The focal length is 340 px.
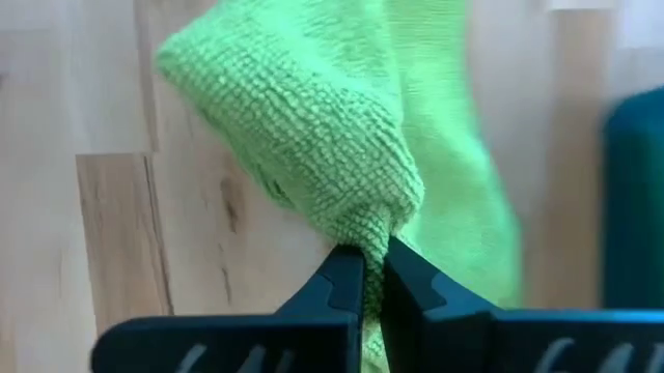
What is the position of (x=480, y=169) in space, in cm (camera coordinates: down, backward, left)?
(-1.0, -18.8, -8.3)

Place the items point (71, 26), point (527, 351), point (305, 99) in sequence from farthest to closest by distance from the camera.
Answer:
point (71, 26) → point (305, 99) → point (527, 351)

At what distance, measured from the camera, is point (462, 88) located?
187 millimetres

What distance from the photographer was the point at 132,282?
185mm

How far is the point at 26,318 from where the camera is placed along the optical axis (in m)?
0.182

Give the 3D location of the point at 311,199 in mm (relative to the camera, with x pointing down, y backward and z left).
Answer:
(3, -94, 6)

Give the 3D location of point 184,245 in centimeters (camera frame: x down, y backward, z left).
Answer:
(3.2, -18.5, 8.3)

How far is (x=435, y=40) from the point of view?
0.592ft

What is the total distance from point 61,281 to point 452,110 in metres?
0.234

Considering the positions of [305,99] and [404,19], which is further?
[404,19]

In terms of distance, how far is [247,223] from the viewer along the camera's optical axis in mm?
187

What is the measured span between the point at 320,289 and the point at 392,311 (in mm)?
21

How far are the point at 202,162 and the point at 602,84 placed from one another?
23.4cm

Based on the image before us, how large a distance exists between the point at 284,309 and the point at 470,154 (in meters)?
0.157

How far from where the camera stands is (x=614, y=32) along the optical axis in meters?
0.192

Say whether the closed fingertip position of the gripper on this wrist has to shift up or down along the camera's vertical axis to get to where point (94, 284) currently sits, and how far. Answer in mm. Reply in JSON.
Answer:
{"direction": "down", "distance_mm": 35}

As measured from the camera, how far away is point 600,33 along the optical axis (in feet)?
0.630

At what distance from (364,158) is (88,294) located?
184mm

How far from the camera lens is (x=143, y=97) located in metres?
0.176

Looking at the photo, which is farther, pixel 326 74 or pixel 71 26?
pixel 71 26

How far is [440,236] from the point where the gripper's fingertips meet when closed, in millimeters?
94

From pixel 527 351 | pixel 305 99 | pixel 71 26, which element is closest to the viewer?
pixel 527 351

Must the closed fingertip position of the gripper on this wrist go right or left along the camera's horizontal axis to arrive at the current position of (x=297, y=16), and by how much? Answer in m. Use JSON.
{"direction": "left", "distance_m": 0.022}

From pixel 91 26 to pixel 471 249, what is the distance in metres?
0.236

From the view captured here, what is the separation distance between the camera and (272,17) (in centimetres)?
10.4

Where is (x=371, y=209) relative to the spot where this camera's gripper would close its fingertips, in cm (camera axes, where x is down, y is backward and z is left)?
(-1.3, 1.7, 0.0)
